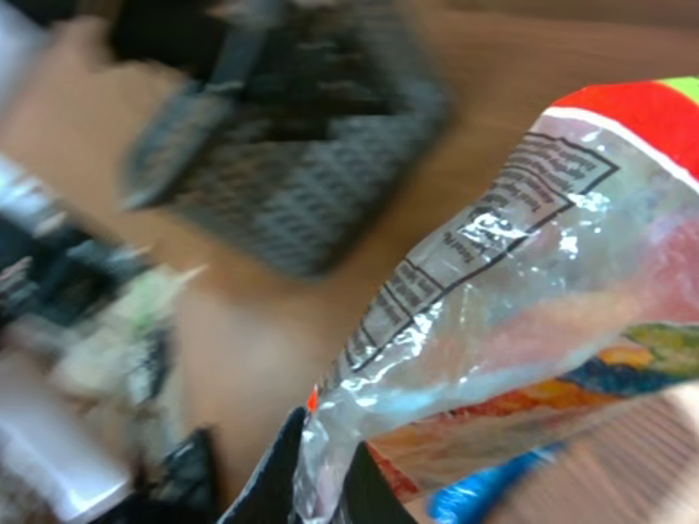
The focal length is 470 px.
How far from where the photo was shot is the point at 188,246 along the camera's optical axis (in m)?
1.03

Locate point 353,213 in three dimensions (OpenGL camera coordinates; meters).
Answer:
(0.004, 0.065, -0.633)

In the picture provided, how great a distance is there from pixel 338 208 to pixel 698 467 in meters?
0.43

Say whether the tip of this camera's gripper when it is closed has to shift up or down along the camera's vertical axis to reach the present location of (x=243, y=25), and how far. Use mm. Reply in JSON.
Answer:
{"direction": "up", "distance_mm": 198}

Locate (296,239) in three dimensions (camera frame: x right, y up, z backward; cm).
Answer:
(-7.0, 3.0, -61.8)

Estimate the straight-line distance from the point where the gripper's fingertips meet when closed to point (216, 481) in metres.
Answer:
0.57

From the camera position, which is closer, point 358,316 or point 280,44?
point 280,44

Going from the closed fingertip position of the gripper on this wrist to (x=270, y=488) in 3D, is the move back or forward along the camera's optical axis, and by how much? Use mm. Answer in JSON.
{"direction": "back", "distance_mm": 32}

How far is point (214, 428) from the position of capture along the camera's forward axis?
66.6 centimetres

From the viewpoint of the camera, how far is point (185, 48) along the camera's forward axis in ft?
1.02

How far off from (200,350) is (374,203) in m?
0.41

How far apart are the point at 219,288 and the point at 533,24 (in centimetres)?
69.2

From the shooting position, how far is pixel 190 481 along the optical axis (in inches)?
22.15

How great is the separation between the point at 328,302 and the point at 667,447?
0.41m

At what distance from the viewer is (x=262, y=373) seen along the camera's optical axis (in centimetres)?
66.6

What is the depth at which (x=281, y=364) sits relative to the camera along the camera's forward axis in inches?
25.61

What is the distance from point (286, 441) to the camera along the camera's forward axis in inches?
3.00

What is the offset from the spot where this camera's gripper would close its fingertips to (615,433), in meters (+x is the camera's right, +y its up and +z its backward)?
(0.203, -0.093, -0.268)

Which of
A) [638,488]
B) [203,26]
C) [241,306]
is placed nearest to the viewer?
[203,26]

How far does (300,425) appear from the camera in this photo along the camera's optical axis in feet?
0.27

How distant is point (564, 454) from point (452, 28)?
777 mm

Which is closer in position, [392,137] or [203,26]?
[203,26]

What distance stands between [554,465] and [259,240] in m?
0.41

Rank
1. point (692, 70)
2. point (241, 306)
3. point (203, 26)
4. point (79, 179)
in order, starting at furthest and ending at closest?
point (79, 179)
point (241, 306)
point (692, 70)
point (203, 26)

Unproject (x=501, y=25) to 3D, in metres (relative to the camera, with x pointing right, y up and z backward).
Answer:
(0.247, 0.386, -0.783)

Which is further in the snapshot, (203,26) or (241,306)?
(241,306)

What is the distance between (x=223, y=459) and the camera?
0.62 m
